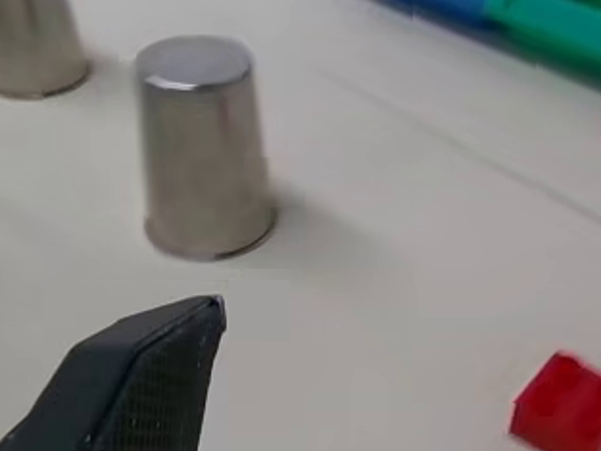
I wonder if the spot at pixel (70, 398) is further away from the camera than the block @ (571, 409). (Y/N)
=> N
How much distance lies between the spot at pixel (475, 35) and the spot at pixel (168, 73), point to point, in centimeters?
=> 26.4
What distance is the spot at pixel (160, 144) from the camera at, in centimeters?
=> 30.7
